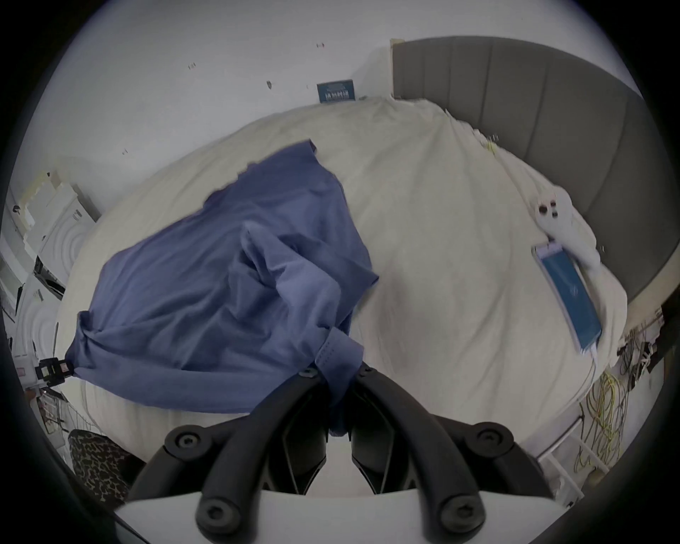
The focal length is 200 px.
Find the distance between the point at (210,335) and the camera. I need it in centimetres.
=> 16.3 centimetres
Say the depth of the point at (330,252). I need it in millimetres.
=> 196 millimetres
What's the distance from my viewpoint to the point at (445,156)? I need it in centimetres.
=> 28.1 centimetres
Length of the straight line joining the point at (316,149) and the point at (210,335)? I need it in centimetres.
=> 36.5 centimetres
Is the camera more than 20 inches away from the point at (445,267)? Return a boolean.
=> False
